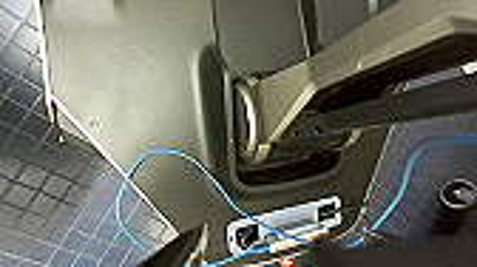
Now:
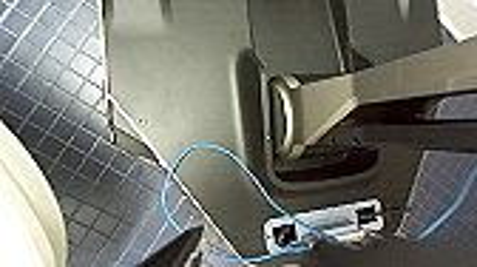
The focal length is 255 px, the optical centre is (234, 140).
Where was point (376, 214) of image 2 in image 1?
[335, 211]
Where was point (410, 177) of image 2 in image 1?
[367, 174]
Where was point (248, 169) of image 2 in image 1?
[211, 175]
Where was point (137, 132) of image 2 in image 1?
[87, 135]
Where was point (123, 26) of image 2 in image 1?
[66, 15]
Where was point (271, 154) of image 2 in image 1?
[234, 157]
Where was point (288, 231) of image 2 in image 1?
[251, 232]
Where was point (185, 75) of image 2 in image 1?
[142, 73]
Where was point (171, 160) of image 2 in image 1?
[127, 166]
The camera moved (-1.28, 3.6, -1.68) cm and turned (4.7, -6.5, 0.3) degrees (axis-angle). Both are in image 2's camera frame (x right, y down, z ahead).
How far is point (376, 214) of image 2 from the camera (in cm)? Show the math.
Match in image 1: (335, 211)
Lens distortion: small
Without the rotation = (335, 211) rotated by (-4.7, 6.5, -0.3) degrees = (374, 238)
Parallax in y = 238 - 214 = 24 px
Pixels from centre = 238 - 140 = 98 px
Depth = (focal length * move down - pixels from centre * move ahead) / parallax = (255 * 3.6 - 98 * (-1.68)) / 24 = (918 - (-164.64)) / 24 = 1082.64 / 24 = 45.1 cm
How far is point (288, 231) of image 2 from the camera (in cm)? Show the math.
Match in image 1: (251, 232)
Lens distortion: small
Without the rotation = (251, 232) rotated by (-4.7, 6.5, -0.3) degrees = (282, 258)
Parallax in y = 258 - 231 = 27 px
Pixels from centre = 258 - 140 = 118 px
Depth = (focal length * move down - pixels from centre * move ahead) / parallax = (255 * 3.6 - 118 * (-1.68)) / 27 = (918 - (-198.24)) / 27 = 1116.24 / 27 = 41.3 cm
